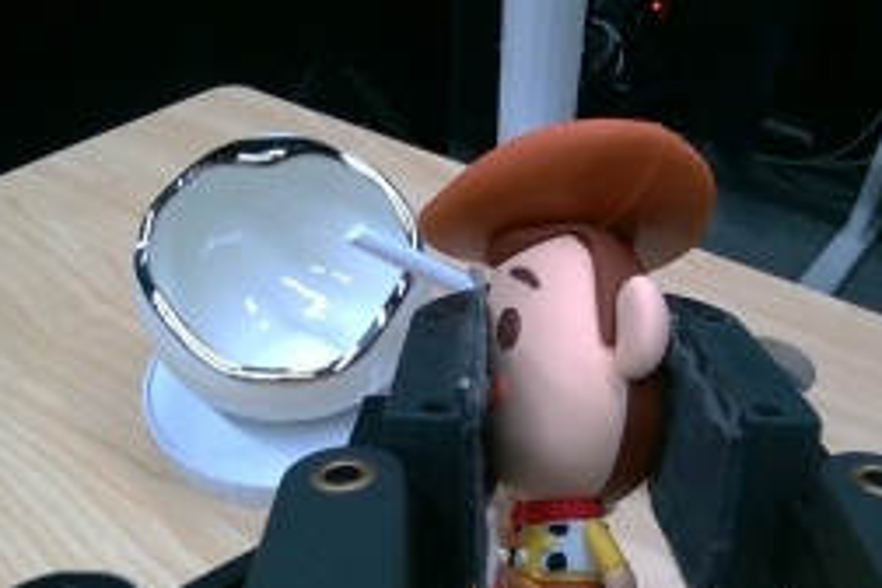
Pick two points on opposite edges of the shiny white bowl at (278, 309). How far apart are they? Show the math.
Real size ≈ 12.6 cm
Opposite edges: (261, 138), (298, 419)
Size in pixels = √((298 - 261)² + (419 - 138)²) = 283 px
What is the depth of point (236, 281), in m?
0.384
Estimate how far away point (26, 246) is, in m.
0.500
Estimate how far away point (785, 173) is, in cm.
190.6
